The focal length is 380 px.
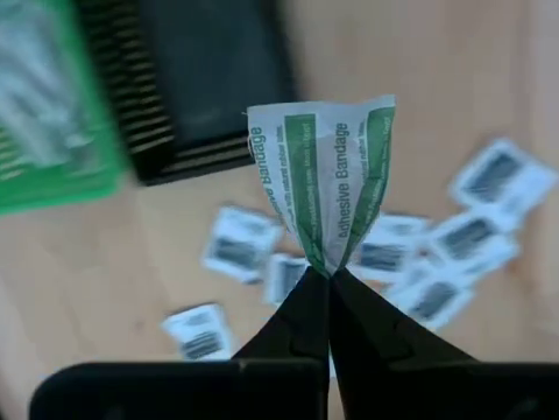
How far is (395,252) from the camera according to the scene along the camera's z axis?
280 millimetres

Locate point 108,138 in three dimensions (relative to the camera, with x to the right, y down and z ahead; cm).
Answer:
(-9.9, -4.2, 22.2)

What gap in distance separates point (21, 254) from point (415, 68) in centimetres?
33.5

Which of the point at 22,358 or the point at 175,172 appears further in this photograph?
the point at 22,358

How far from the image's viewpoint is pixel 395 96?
0.24m

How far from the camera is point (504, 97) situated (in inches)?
9.35

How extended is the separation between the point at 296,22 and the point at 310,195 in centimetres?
18.1

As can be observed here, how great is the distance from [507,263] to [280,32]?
0.23 metres

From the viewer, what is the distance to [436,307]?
29.2 cm

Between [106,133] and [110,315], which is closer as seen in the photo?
[106,133]

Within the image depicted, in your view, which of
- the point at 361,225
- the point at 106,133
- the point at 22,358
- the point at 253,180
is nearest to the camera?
the point at 361,225

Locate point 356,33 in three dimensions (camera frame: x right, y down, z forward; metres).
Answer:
(0.048, -0.110, 0.234)

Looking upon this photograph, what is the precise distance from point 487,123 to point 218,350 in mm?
274

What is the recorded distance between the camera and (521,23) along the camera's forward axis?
0.22m

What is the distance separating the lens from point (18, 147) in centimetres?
25.2

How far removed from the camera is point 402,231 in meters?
0.27

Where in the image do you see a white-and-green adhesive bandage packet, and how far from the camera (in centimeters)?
(322, 165), 9.4 centimeters

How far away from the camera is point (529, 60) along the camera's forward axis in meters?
0.23
